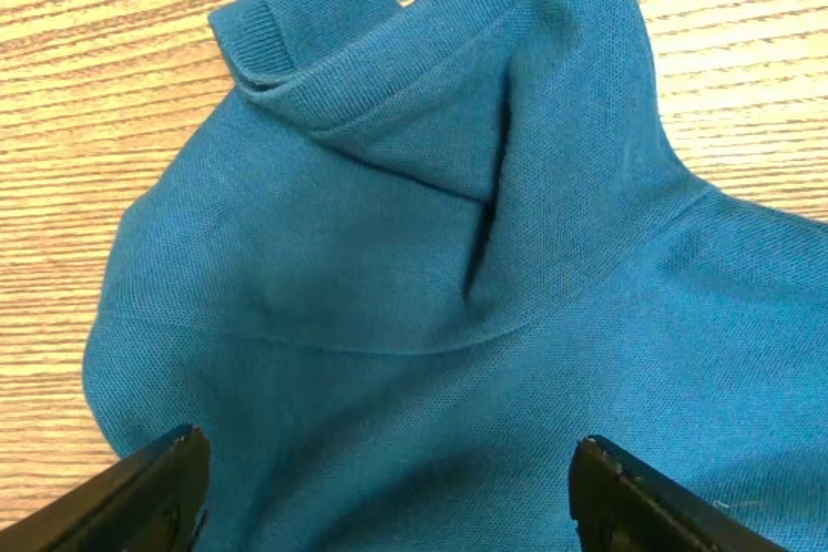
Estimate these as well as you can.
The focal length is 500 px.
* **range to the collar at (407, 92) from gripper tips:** 0.103 m.
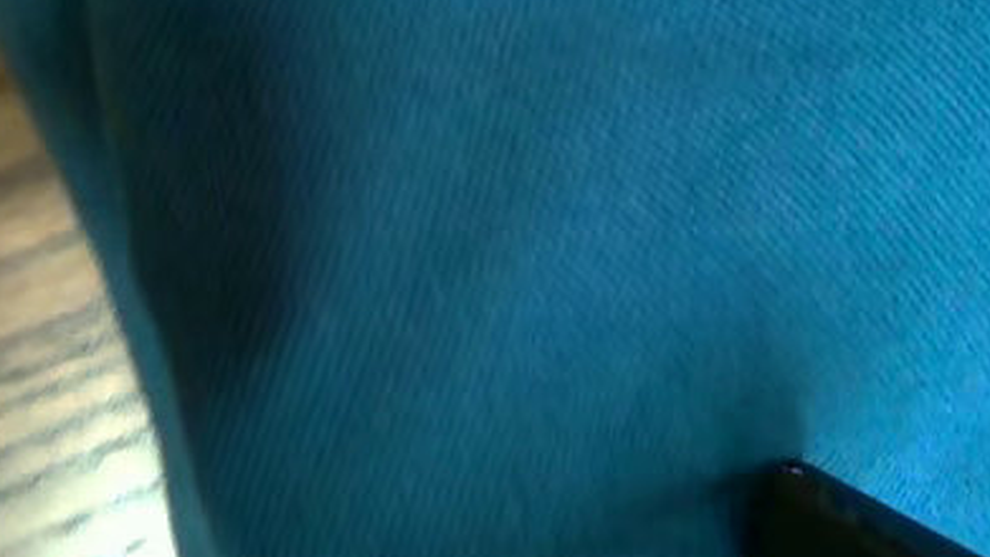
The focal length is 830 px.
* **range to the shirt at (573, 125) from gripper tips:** 0.048 m.
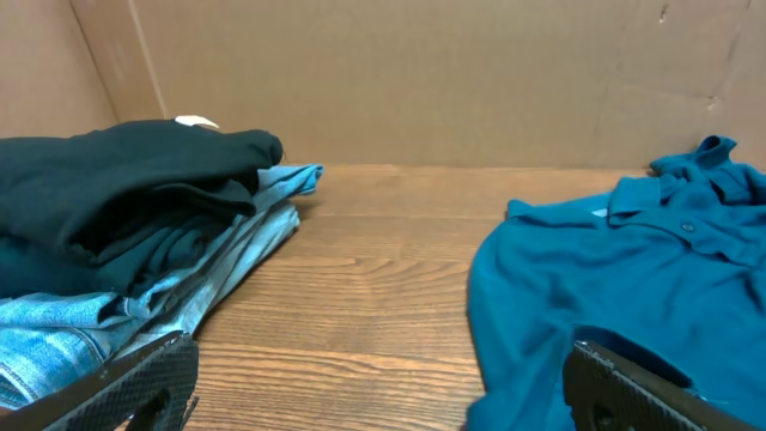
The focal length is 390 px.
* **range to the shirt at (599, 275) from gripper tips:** 0.339 m.
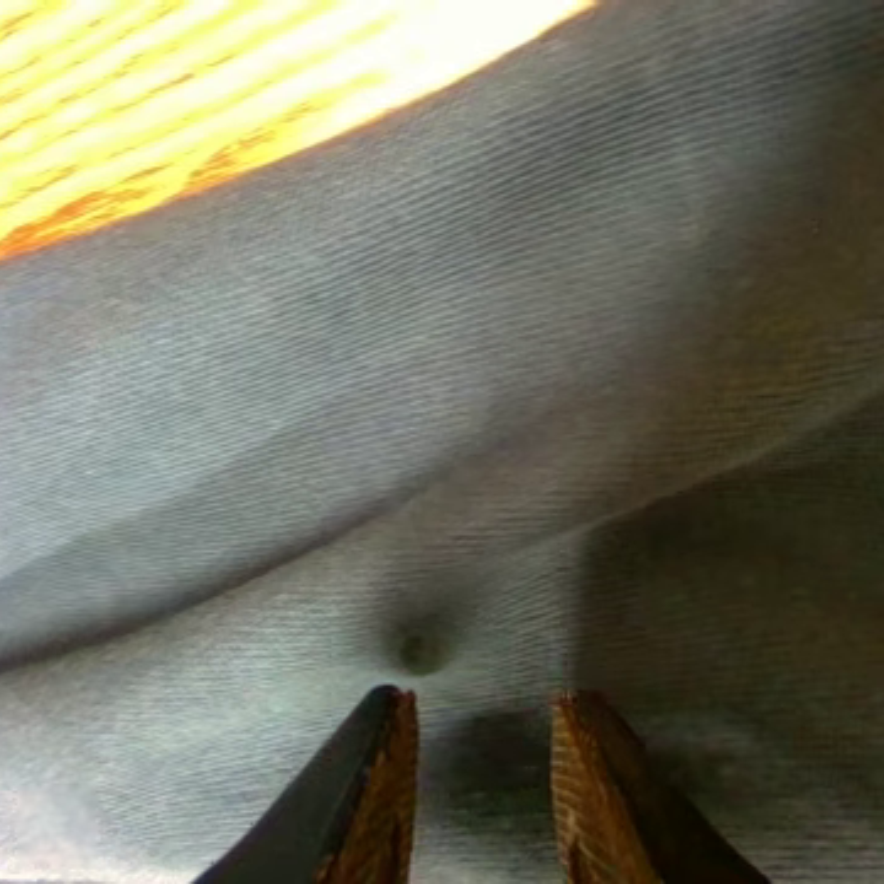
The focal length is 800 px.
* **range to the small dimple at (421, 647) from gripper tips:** 0.017 m.
